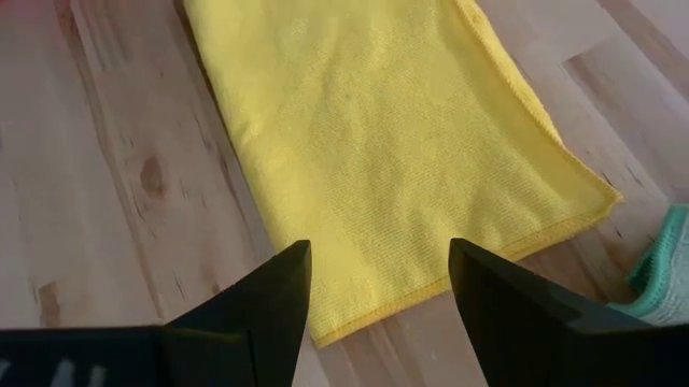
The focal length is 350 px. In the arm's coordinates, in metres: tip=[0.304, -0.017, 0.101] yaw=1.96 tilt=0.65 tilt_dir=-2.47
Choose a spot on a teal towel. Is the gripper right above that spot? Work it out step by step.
Teal towel: pixel (659, 277)
Where the gripper would land: (404, 270)
Error right in the image ≈ 0.114 m
Error up in the image ≈ -0.006 m
Image right, in the arm's axes = (cos(yaw), sin(yaw)) = (cos(1.96), sin(1.96)) = (-0.379, 0.925)
Image up, in the arm's axes = (-sin(yaw), cos(yaw)) = (-0.925, -0.379)
Move = error right * image right + error up * image up = 0.114 * (-0.379, 0.925) + (-0.006) * (-0.925, -0.379) = (-0.038, 0.108) m
New position = tip + move = (0.304, -0.017) + (-0.038, 0.108) = (0.266, 0.091) m
Distance to move = sqrt((-0.038)^2 + 0.108^2) = 0.114 m
Lined up (within 0.02 m)? 0.114 >= 0.02, so no
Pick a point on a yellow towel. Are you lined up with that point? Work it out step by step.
Yellow towel: pixel (403, 154)
Where the gripper would land: (404, 270)
Error right in the image ≈ 0.002 m
Error up in the image ≈ 0.075 m
Image right, in the arm's axes = (cos(yaw), sin(yaw)) = (cos(1.96), sin(1.96)) = (-0.379, 0.925)
Image up, in the arm's axes = (-sin(yaw), cos(yaw)) = (-0.925, -0.379)
Move = error right * image right + error up * image up = 0.002 * (-0.379, 0.925) + 0.075 * (-0.925, -0.379) = (-0.070, -0.027) m
New position = tip + move = (0.304, -0.017) + (-0.070, -0.027) = (0.234, -0.044) m
Distance to move = sqrt((-0.070)^2 + (-0.027)^2) = 0.075 m
Lined up (within 0.02 m)? 0.075 >= 0.02, so no
